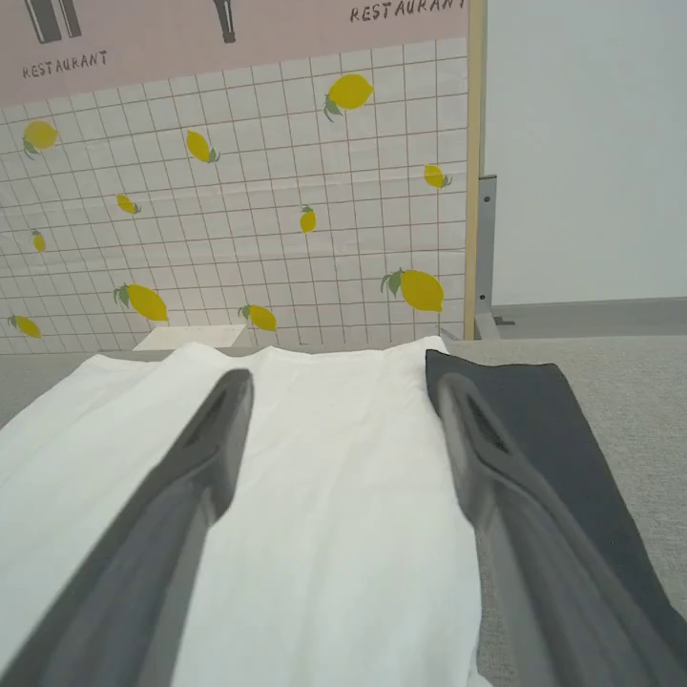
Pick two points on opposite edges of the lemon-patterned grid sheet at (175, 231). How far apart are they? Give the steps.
Real span ≈ 46.4 cm
Edge pixels: (158, 81), (186, 323)
Span in the image = √((186 - 158)² + (323 - 81)²) = 244 px
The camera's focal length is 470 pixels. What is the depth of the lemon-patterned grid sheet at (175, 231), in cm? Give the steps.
Depth = focal length × real span / span in the image = 470 × 46.4 / 244 = 89.4 cm
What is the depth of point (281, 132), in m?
0.80
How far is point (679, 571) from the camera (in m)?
0.20
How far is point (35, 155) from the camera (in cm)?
88.8
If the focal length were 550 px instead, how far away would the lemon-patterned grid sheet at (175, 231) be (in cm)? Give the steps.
Depth = focal length × real span / span in the image = 550 × 46.4 / 244 = 104.6 cm
